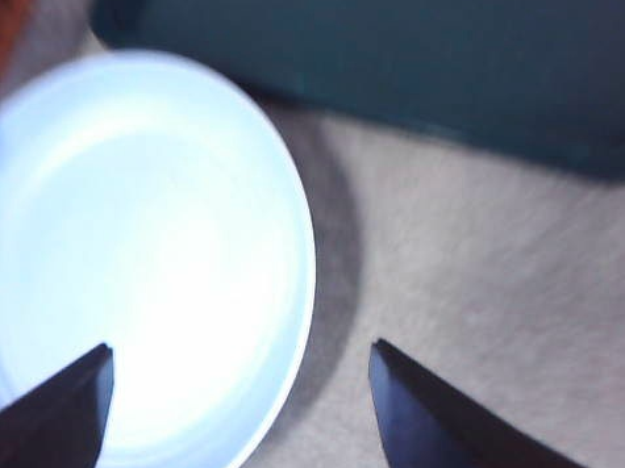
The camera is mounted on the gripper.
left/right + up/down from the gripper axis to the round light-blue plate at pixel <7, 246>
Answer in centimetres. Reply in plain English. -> To line the gripper up with the round light-blue plate at pixel <7, 246> in its own frame, it should move 12.0 cm left and 5.2 cm down.
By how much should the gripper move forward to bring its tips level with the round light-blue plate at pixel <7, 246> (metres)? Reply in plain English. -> Measured along the approach axis, the fingertips are short of the round light-blue plate at pixel <7, 246> by 0.176 m.
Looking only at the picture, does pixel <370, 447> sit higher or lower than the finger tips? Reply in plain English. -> Pixel <370, 447> is lower in the picture.
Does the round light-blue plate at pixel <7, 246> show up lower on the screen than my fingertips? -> No.
